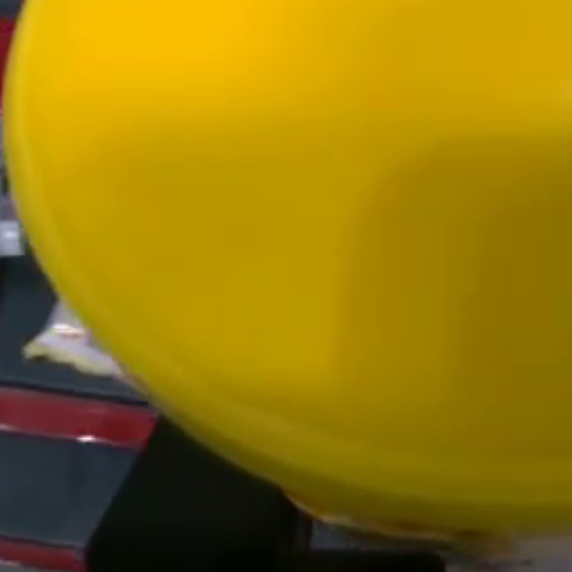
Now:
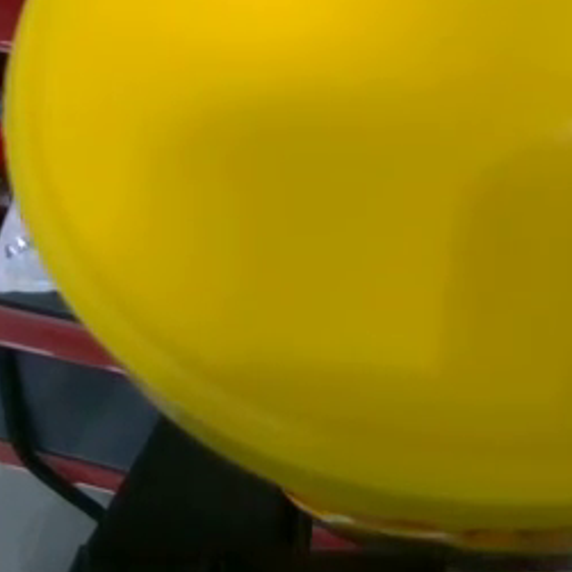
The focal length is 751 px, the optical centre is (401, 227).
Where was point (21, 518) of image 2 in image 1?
out of view
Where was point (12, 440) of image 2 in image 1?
out of view
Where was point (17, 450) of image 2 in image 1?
out of view
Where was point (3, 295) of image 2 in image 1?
out of view
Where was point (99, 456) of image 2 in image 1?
out of view
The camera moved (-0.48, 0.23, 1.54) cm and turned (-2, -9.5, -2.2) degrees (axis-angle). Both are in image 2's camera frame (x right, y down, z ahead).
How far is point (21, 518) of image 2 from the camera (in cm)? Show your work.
Same point in image 1: out of view, so can't triangulate
Estimated depth ≈ 104.1 cm
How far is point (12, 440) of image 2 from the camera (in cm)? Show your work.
Same point in image 1: out of view, so can't triangulate
Estimated depth ≈ 101.7 cm
